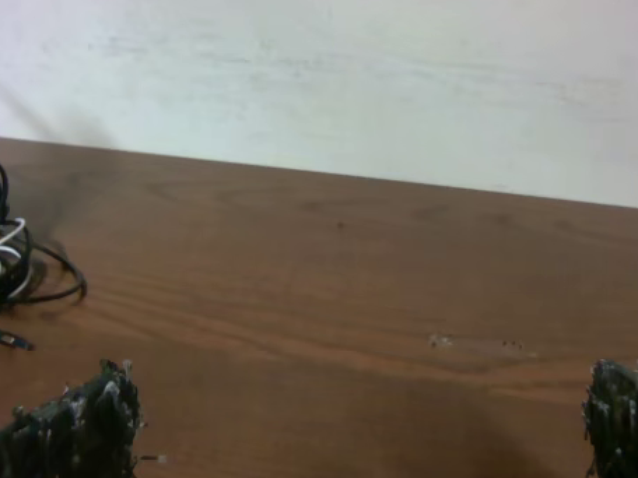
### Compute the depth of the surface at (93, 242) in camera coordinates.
45.9 cm

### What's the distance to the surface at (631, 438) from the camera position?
7.0 cm

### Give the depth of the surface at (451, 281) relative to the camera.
41.1 cm

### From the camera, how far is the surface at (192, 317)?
36.5 cm

